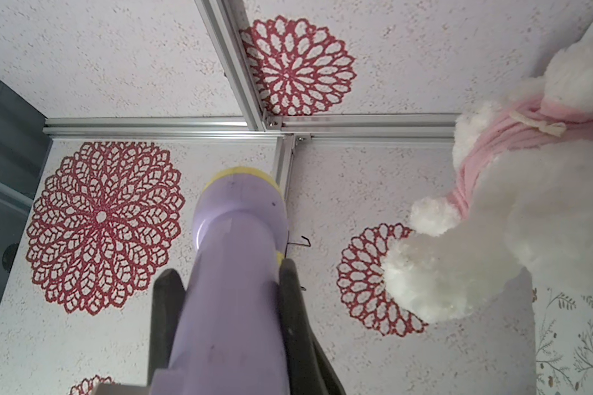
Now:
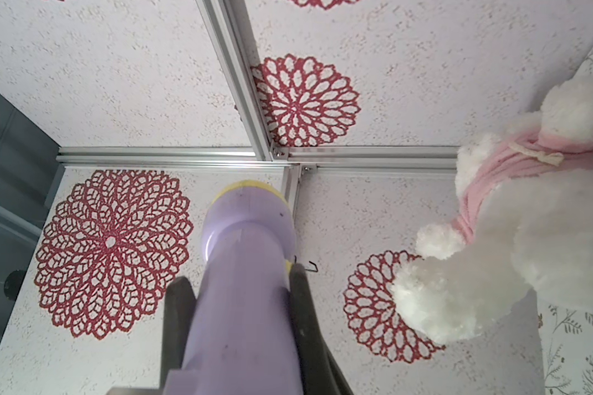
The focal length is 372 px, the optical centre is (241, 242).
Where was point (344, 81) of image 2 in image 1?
[339, 45]
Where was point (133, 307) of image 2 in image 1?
[126, 283]
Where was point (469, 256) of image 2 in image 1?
[463, 233]
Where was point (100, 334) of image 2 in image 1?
[94, 310]
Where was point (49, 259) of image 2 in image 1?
[40, 235]
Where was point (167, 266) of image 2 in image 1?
[158, 241]
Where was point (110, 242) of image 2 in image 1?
[101, 217]
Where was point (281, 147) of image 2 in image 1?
[274, 116]
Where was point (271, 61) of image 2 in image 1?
[261, 24]
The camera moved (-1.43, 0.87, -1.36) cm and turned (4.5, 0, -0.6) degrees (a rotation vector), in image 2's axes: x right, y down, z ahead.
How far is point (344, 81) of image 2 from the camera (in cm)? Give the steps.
Same point in image 1: (339, 45)
Lens distortion: small, but non-square pixels can throw off triangulation
Depth ~ 55.0 cm
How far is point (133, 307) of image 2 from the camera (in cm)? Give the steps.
Same point in image 1: (126, 283)
Lens distortion: small
Without the rotation = (126, 283) rotated by (-4.5, 0, 0.6) degrees = (124, 312)
Parallax in x = 124 - 133 = -9 px, too small to triangulate
Depth ~ 72.7 cm
